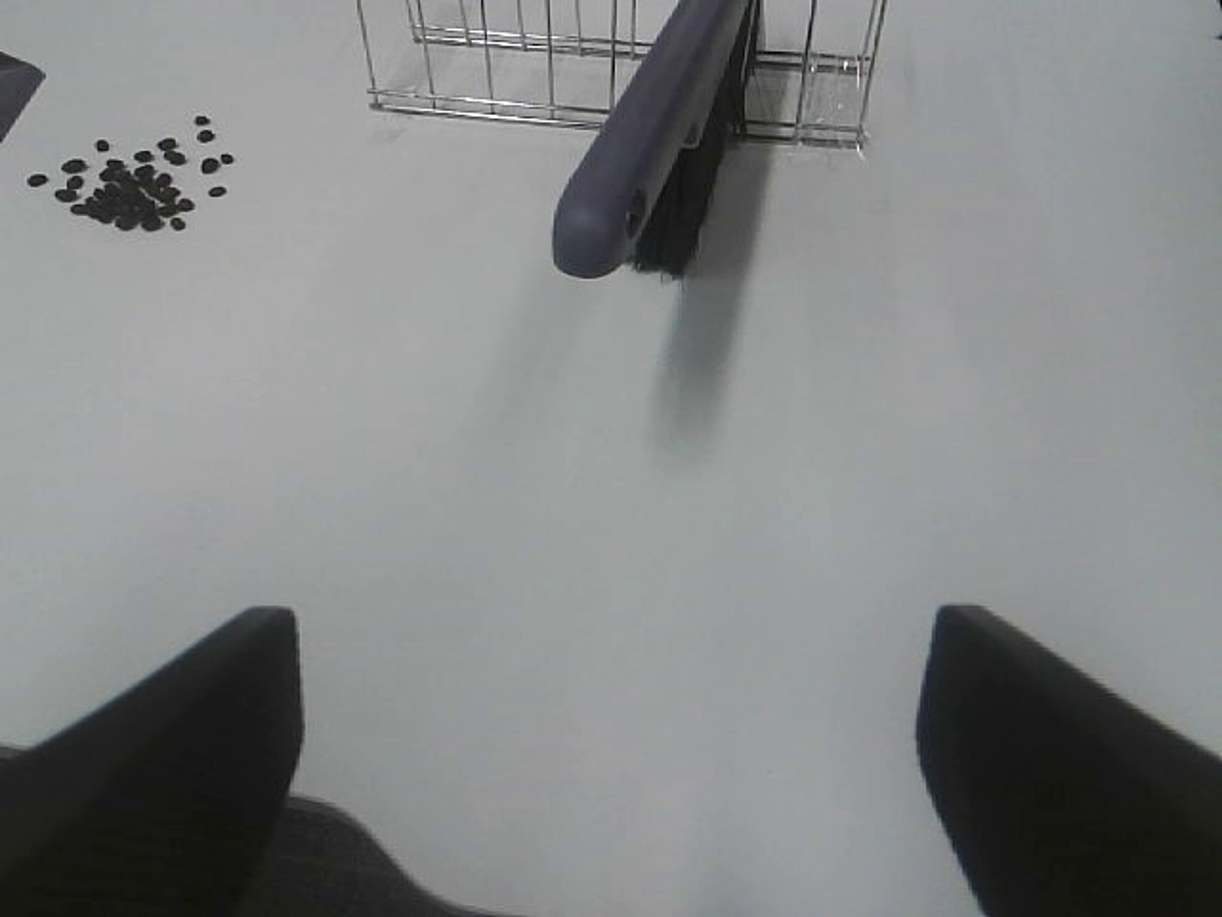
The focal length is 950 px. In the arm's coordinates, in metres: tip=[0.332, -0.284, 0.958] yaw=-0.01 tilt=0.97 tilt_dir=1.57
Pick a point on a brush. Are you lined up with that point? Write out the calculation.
Brush: at (659, 125)
Going straight down, the gripper lands: below the picture
Error right in the picture ≈ 0.021 m
Error up in the picture ≈ 0.254 m
Picture right, in the arm's axes = (cos(yaw), sin(yaw)) = (cos(-0.01), sin(-0.01)) = (1.000, -0.010)
Picture up, in the arm's axes = (-sin(yaw), cos(yaw)) = (0.010, 1.000)
Move = error right × picture right + error up × picture up = 0.021 × (1.000, -0.010) + 0.254 × (0.010, 1.000) = (0.024, 0.254) m
New position = tip + move = (0.332, -0.284) + (0.024, 0.254) = (0.356, -0.030) m
Distance to move = √(0.024² + 0.254²) = 0.255 m
Lined up (within 0.02 m)? 0.255 ≥ 0.02, so no
